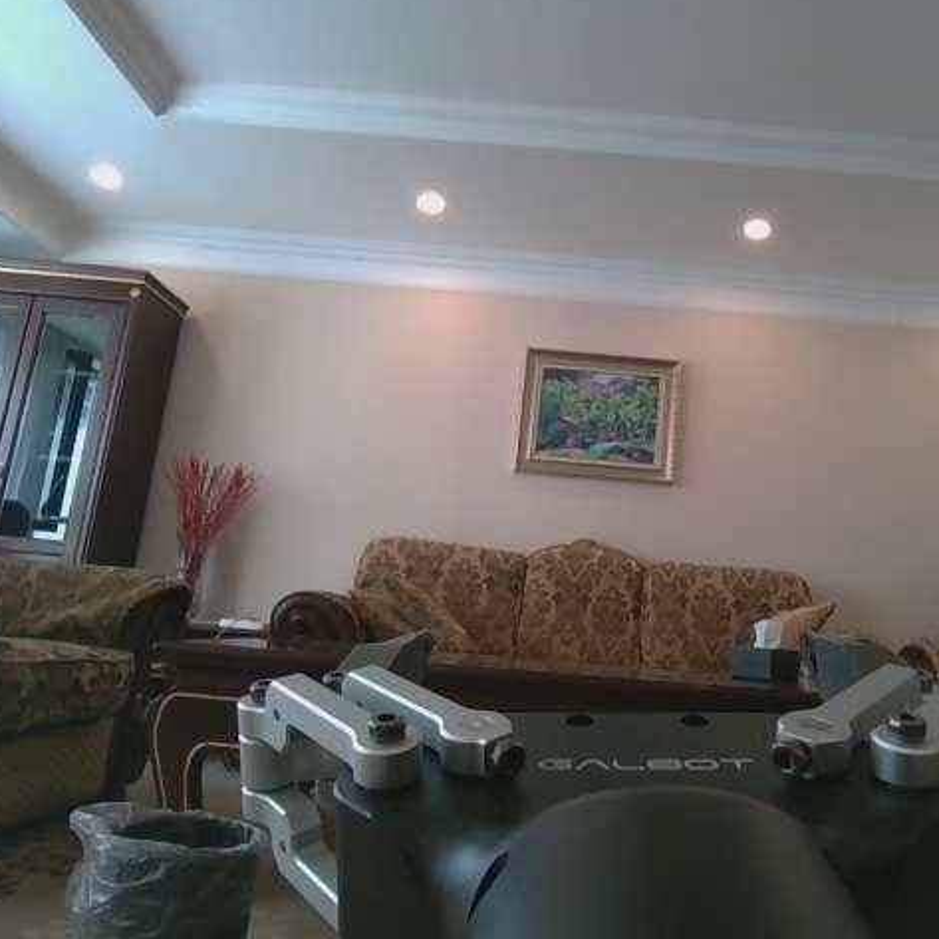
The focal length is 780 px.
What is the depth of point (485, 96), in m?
3.052
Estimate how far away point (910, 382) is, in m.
3.988
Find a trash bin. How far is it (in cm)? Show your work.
Position in the image: (165, 868)
Edges: (76, 870), (259, 870)
Span in pixels = 259 − 76 = 183 px
Physical span ≈ 24.0 cm
Depth = focal length × physical span / span in pixels = 780 × 24.0 / 183 = 102.3 cm
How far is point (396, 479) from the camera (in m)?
3.826
